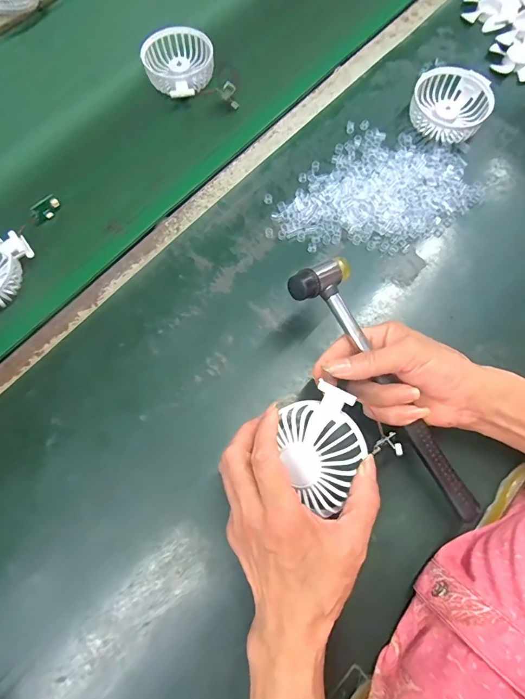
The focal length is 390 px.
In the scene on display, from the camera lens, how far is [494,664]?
0.730 feet

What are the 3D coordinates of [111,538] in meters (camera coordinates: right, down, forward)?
(-0.130, 0.163, 0.337)

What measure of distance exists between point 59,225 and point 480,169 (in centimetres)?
48.5

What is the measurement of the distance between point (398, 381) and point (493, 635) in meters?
0.168

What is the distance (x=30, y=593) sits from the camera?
0.322m

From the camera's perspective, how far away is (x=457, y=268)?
0.418m

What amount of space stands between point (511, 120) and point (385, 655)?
58.3 cm

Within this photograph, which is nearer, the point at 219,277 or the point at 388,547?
the point at 388,547

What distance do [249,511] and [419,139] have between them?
0.453 meters

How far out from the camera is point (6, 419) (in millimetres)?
361

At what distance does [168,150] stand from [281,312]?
0.265 m

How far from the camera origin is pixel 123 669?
0.304 meters

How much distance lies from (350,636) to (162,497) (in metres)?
0.190

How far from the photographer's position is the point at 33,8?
0.553m

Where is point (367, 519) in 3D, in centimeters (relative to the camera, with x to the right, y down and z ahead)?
(7.0, 11.2, 25.8)

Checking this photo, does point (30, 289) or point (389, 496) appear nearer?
point (389, 496)

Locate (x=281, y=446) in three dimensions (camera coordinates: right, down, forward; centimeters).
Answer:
(1.4, 7.4, 29.7)

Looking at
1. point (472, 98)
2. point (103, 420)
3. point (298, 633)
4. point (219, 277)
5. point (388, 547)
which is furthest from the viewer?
point (472, 98)

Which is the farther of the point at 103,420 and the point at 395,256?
the point at 395,256

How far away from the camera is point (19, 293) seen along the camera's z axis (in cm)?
41.2

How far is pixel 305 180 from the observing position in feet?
1.464

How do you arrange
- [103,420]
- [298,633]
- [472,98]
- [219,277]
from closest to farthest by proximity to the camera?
1. [298,633]
2. [103,420]
3. [219,277]
4. [472,98]

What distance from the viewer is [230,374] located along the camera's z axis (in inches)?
15.03
